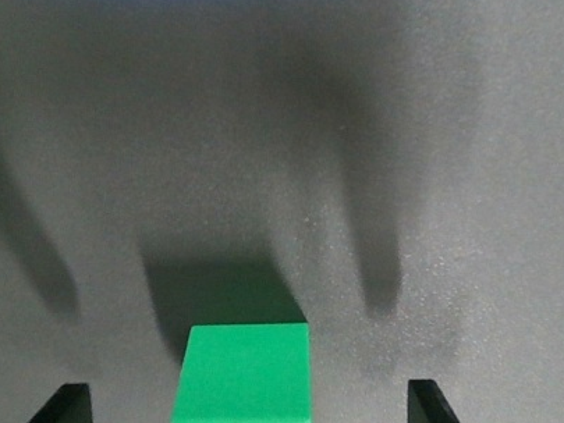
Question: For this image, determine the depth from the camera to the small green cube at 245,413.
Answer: 133 millimetres.

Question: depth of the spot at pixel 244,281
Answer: 151 millimetres.

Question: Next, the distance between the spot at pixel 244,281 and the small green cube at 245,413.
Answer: 35 millimetres.

